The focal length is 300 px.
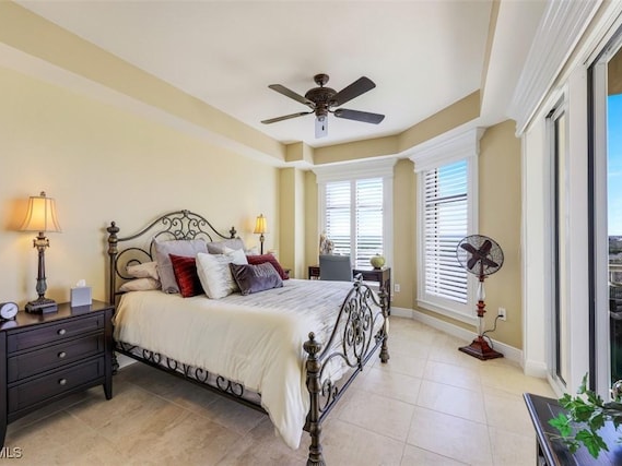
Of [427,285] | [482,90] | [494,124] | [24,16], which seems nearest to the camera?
[24,16]

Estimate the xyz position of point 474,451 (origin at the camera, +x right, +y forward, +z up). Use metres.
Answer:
(0.99, 1.86, -1.33)

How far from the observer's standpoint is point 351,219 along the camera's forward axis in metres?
5.16

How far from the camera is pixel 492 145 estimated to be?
3451mm

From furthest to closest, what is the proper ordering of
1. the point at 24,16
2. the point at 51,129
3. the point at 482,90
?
the point at 482,90 → the point at 51,129 → the point at 24,16

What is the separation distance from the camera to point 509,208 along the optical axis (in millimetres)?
3251

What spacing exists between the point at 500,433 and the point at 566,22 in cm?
251

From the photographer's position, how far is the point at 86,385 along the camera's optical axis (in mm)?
2135

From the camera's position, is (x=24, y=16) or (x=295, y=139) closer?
(x=24, y=16)

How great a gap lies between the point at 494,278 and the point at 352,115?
7.98ft

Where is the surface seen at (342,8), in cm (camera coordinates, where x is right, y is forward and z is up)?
(20, 197, 149)

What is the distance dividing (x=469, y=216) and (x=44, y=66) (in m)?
4.33

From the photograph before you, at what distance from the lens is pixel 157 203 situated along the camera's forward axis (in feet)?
10.2

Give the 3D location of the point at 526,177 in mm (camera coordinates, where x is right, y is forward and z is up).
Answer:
(2053, 2952, 535)

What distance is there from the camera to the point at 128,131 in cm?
285

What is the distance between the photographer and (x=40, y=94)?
2238 millimetres

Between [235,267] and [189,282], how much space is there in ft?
1.36

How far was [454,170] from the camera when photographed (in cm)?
398

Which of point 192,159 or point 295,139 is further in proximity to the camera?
point 295,139

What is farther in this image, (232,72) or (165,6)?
(232,72)

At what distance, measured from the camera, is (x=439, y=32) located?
7.34 ft

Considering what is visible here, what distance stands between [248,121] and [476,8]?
8.68 feet

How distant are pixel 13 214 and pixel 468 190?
14.6ft
